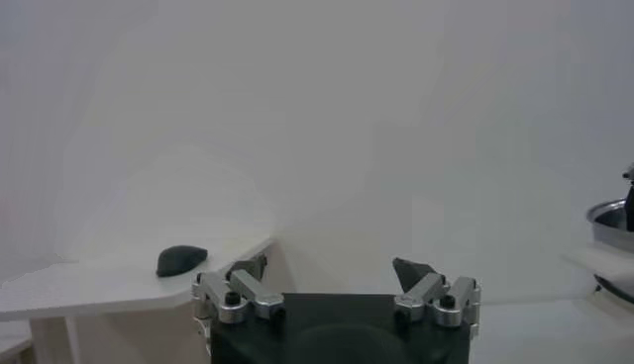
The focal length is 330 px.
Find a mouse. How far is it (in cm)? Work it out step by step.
Pixel: (181, 257)
Edge pixels: (158, 261), (202, 261)
Apparent size = 202 - 158 = 44 px
Real size ≈ 7.2 cm
Depth = focal length * real size / apparent size = 330 * 7.2 / 44 = 54.0 cm
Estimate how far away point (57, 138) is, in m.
0.82
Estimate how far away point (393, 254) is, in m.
0.69
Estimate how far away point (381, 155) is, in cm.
67.1
